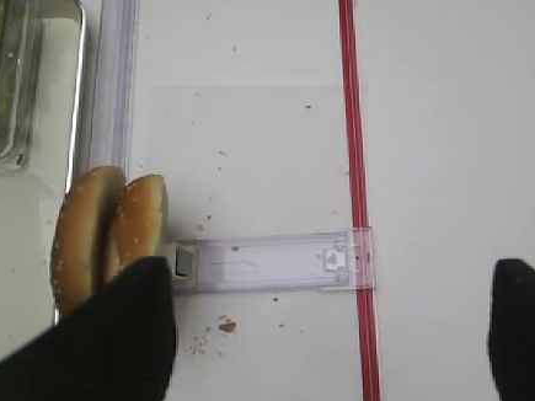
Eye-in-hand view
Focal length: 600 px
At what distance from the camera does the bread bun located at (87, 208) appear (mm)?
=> 307
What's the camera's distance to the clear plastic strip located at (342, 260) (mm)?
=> 386
